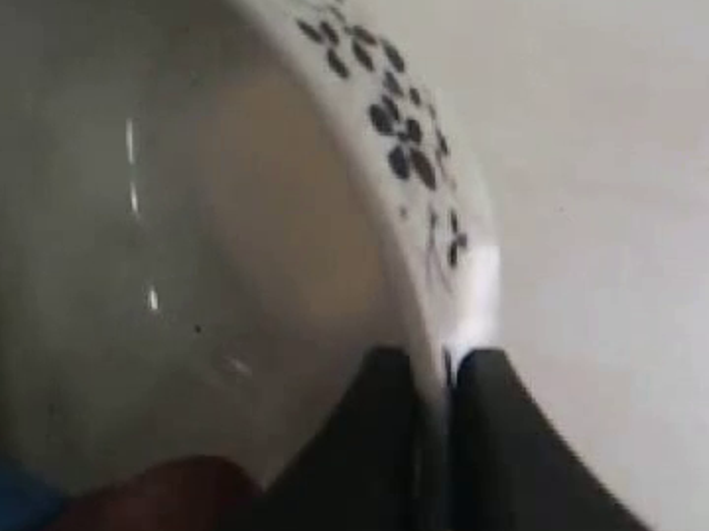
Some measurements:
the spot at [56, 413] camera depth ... 19.9 centimeters
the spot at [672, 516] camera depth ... 34.1 centimeters
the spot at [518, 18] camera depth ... 31.2 centimeters
